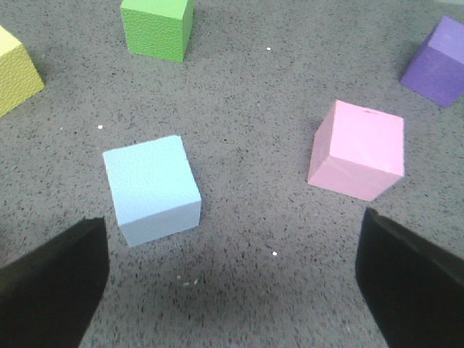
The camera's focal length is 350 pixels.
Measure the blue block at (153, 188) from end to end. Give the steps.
Real size ~ 8.0 cm
Opposite edges: (142, 143), (165, 236)
Size in the image = sqrt((165 - 142)**2 + (236 - 143)**2) = 96 px
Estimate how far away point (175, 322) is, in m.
0.27
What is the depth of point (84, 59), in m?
0.38
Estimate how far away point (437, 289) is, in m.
0.07
